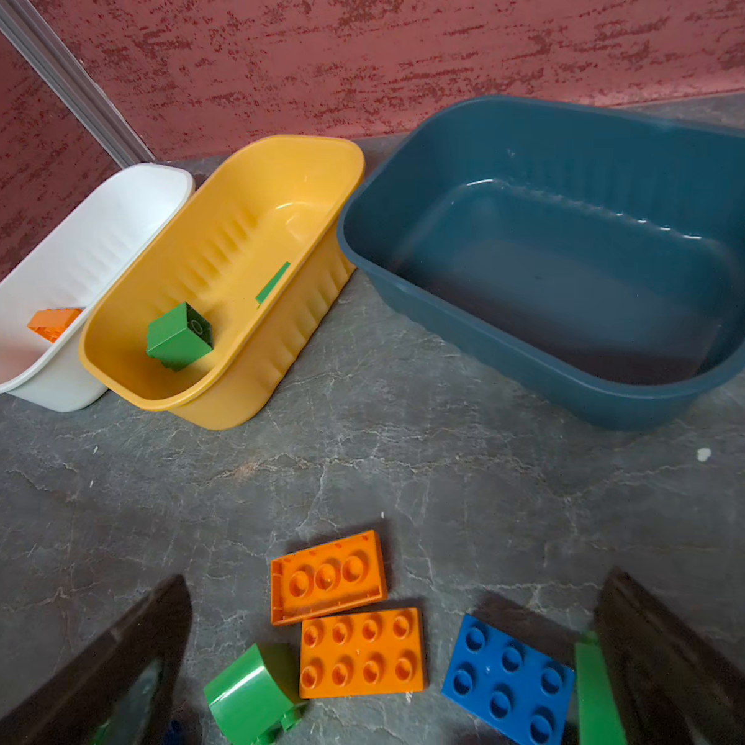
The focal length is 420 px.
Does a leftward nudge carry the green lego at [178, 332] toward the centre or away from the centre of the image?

away from the centre

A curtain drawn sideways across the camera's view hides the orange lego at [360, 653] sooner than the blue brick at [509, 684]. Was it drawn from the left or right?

left

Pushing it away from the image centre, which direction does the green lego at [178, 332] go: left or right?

left

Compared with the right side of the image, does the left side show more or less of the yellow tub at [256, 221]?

more

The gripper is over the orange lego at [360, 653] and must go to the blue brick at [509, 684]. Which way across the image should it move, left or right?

right

